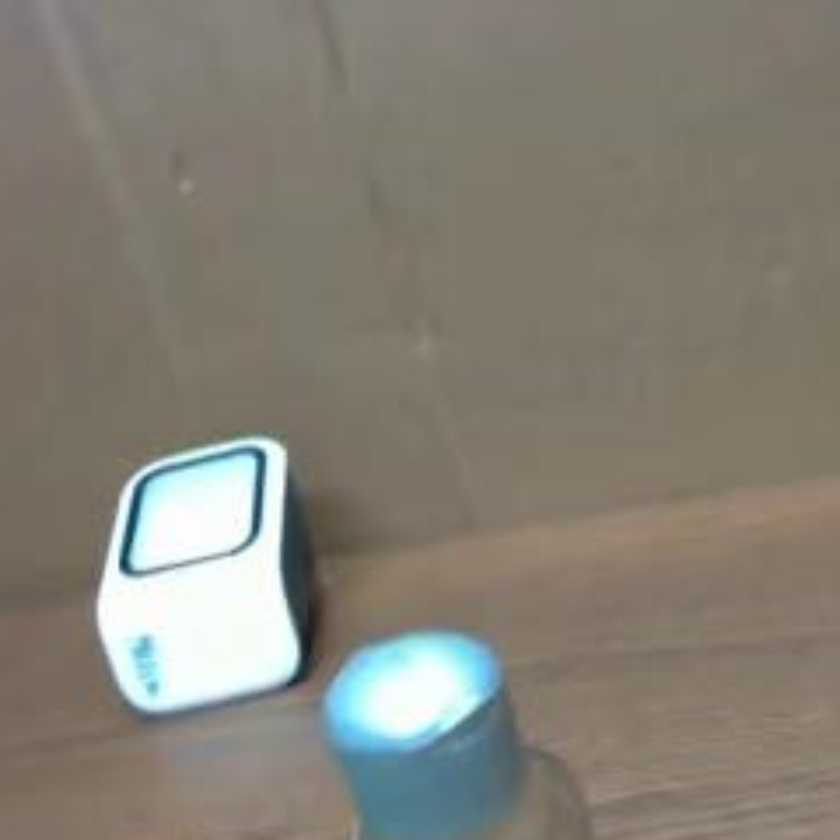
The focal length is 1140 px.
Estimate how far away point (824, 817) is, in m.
0.379
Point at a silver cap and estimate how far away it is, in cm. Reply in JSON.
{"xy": [421, 733], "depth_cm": 18.2}
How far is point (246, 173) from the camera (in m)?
0.587
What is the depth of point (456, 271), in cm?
59.7
